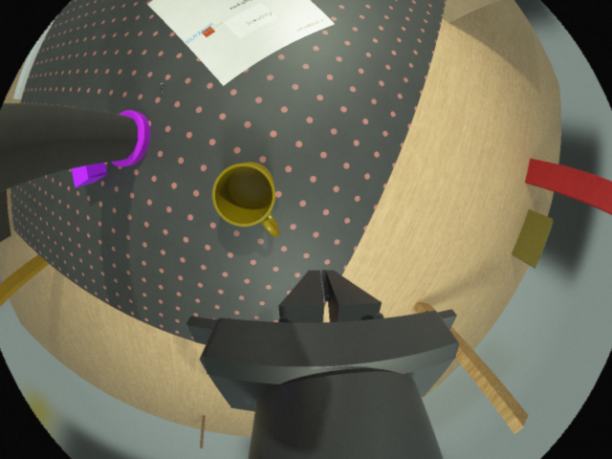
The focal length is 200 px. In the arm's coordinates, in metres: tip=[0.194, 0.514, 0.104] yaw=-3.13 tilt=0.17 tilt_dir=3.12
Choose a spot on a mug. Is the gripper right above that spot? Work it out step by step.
Mug: pixel (246, 196)
Going straight down, the gripper lands at: (290, 204)
Error right in the picture ≈ -0.064 m
Error up in the picture ≈ 0.016 m
Picture right, in the arm's axes = (cos(yaw), sin(yaw)) = (cos(-3.13), sin(-3.13)) = (-1.000, -0.012)
Picture up, in the arm's axes = (-sin(yaw), cos(yaw)) = (0.012, -1.000)
Move = error right * picture right + error up * picture up = -0.064 * (-1.000, -0.012) + 0.016 * (0.012, -1.000) = (0.064, -0.015) m
Goal = tip + move = (0.194, 0.514) + (0.064, -0.015) = (0.258, 0.499) m
Length of the move = sqrt(0.064^2 + (-0.015)^2) = 0.066 m
Lined up (within 0.02 m)? 0.066 >= 0.02, so no
